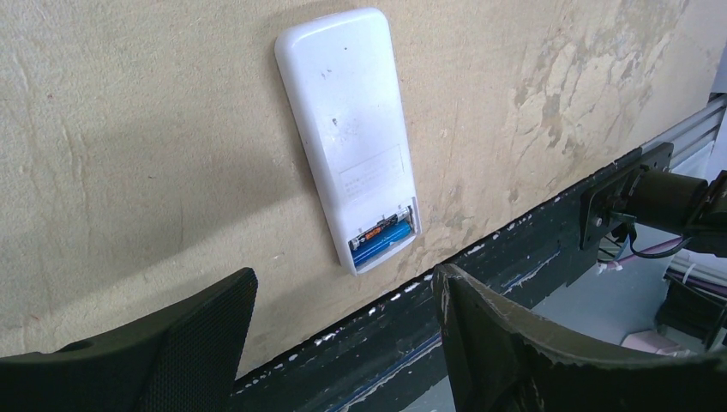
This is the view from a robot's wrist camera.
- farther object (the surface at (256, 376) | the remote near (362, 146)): surface at (256, 376)
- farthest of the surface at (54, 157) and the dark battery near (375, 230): dark battery near (375, 230)
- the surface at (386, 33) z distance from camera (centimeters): 16.7
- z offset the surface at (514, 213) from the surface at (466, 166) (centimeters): 5.8
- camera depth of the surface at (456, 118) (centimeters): 23.7
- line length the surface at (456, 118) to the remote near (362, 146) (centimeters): 8.8
